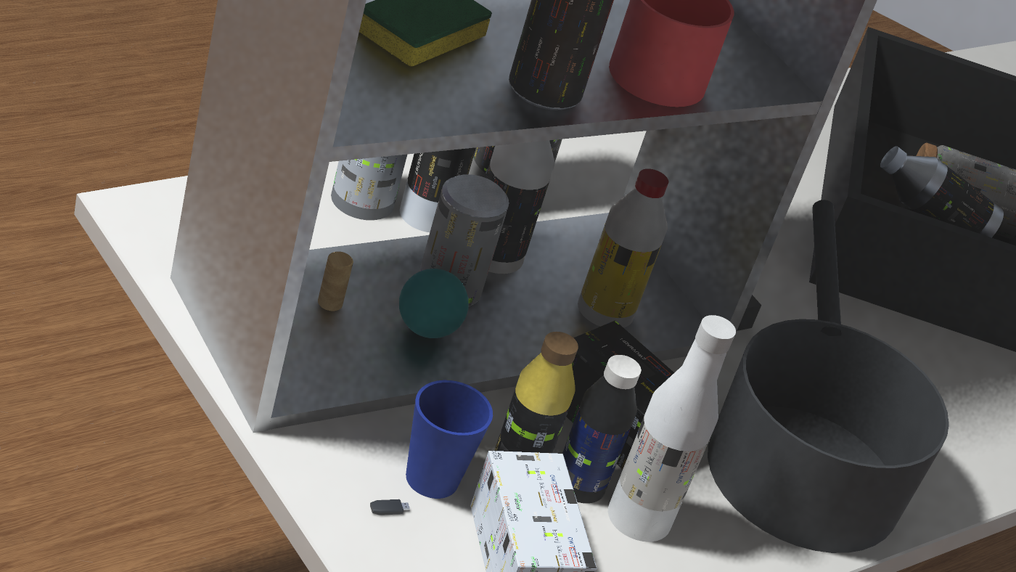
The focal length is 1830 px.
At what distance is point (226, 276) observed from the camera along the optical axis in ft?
5.353

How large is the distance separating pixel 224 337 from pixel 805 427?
58.2cm

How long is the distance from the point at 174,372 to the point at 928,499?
1220 mm

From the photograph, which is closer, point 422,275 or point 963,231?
point 422,275

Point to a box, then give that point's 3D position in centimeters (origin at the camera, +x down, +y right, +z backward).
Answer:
[529,515], at (19.2, 1.8, -152.6)

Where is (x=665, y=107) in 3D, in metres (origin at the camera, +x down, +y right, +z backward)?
(-0.158, 0.140, -1.615)

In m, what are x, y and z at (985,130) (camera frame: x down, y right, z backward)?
(-0.195, 0.599, -2.294)

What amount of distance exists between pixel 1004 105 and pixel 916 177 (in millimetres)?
276

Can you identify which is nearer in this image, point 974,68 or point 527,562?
point 527,562

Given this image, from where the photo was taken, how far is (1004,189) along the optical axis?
2.132 metres

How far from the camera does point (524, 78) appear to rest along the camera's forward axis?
1.551m

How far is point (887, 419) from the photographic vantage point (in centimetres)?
178.6

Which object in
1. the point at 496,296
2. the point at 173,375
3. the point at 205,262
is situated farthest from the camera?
the point at 173,375

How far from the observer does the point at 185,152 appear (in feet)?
9.923

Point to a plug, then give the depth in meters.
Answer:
(389,507), 1.584 meters

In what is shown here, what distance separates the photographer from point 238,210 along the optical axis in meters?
1.587

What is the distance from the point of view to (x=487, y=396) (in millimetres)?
1737

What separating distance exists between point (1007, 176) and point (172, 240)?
980 mm

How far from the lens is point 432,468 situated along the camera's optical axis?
158.6cm
